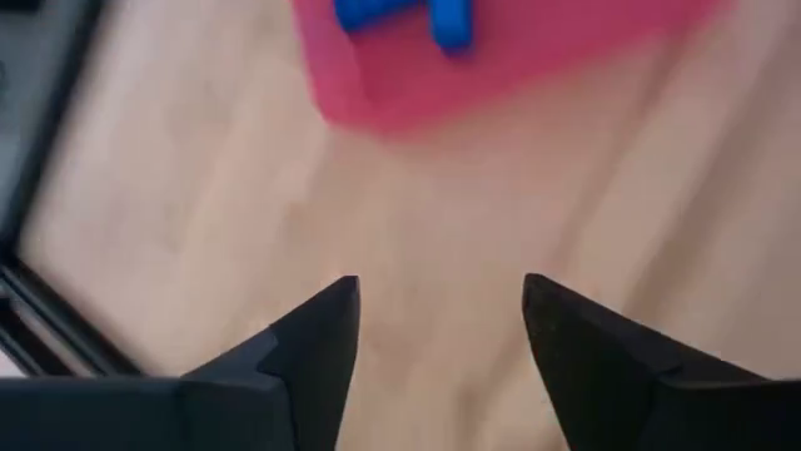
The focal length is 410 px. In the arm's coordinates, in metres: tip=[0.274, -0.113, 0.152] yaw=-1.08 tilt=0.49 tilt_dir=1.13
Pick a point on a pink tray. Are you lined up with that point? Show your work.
Pink tray: pixel (502, 63)
Going straight down, the gripper lands at: (496, 268)
Offset right in the picture ~ 0.006 m
Offset up in the picture ~ 0.138 m
Picture right, in the arm's axes = (cos(yaw), sin(yaw)) = (cos(-1.08), sin(-1.08)) = (0.471, -0.882)
Picture up, in the arm's axes = (-sin(yaw), cos(yaw)) = (0.882, 0.471)
Move = offset right * picture right + offset up * picture up = 0.006 * (0.471, -0.882) + 0.138 * (0.882, 0.471) = (0.125, 0.060) m
Goal = tip + move = (0.274, -0.113) + (0.125, 0.060) = (0.399, -0.053) m
Length of the move = sqrt(0.125**2 + 0.060**2) = 0.139 m
Lined up (within 0.02 m)? 0.139 >= 0.02, so no
